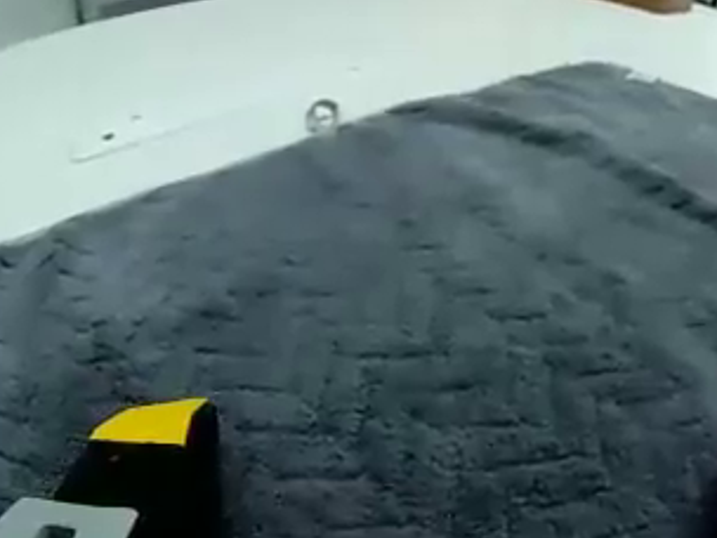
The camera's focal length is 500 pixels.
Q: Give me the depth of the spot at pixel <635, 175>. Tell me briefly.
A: The distance from the camera to the spot at pixel <635, 175> is 0.262 meters.
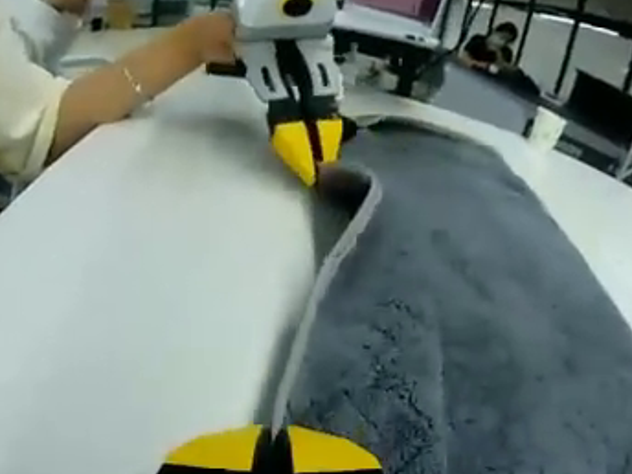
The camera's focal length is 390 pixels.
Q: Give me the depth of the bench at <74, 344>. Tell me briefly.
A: The distance from the camera to the bench at <74, 344> is 0.144 meters.
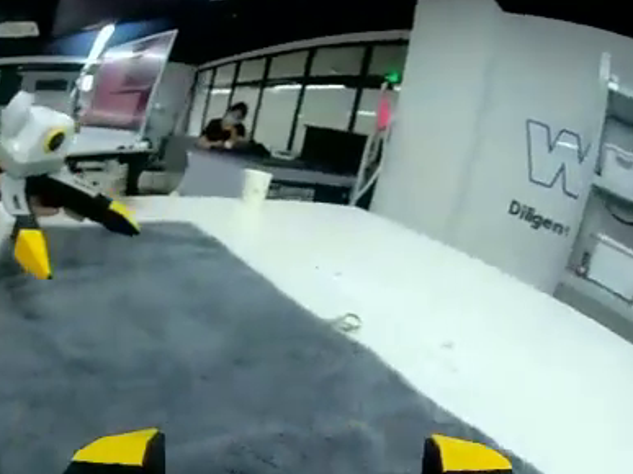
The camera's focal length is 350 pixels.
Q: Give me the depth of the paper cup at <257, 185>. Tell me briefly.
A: The distance from the camera to the paper cup at <257, 185> is 0.869 meters.
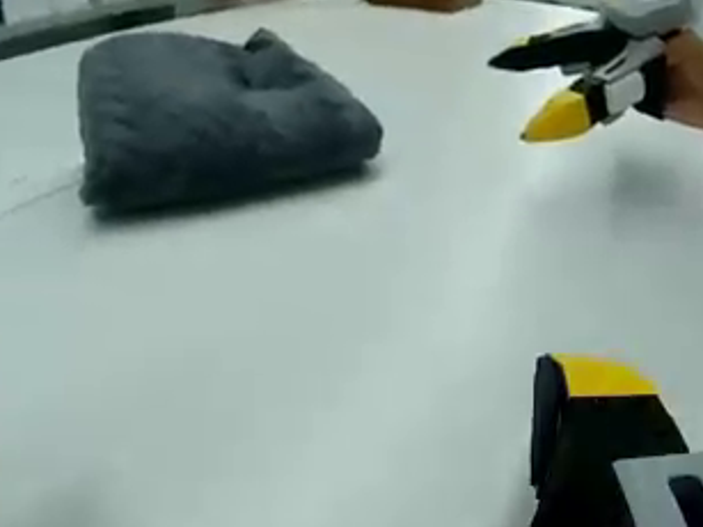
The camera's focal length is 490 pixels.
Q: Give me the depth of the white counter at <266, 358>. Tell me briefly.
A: The distance from the camera to the white counter at <266, 358> is 0.198 meters.
